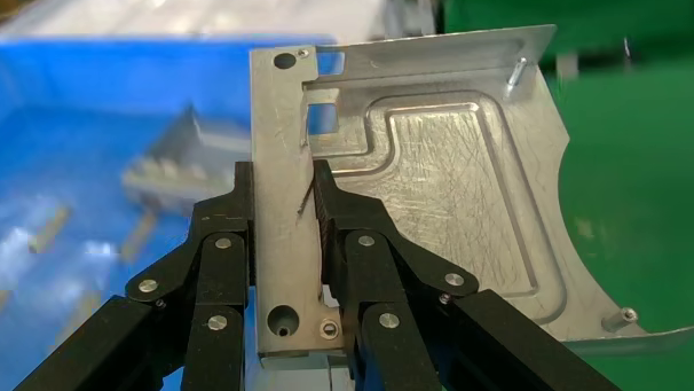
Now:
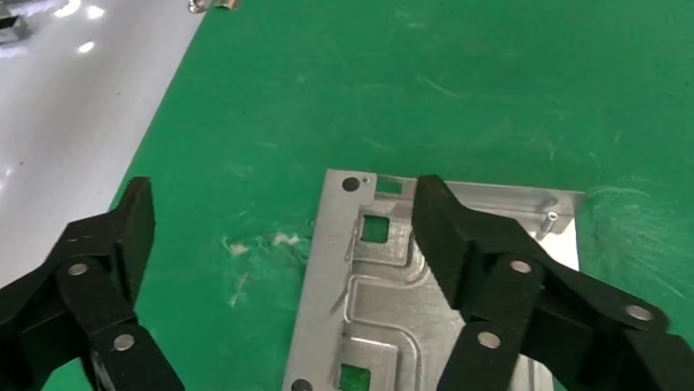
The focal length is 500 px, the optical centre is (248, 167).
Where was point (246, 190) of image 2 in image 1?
out of view
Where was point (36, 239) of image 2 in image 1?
out of view
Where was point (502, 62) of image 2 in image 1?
out of view
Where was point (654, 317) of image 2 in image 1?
on the gripper
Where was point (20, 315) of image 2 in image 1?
on the gripper
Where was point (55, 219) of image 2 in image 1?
out of view
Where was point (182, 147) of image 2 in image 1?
out of view
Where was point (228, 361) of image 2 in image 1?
out of view
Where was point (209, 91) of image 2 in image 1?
out of view
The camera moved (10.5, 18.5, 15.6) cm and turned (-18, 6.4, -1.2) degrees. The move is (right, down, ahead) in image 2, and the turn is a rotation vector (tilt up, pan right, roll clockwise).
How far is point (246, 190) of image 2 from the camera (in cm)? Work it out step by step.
Match in image 1: out of view, so can't triangulate
Depth ≈ 27.5 cm
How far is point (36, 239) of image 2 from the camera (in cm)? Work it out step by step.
Match in image 1: out of view, so can't triangulate
Depth ≈ 47.4 cm
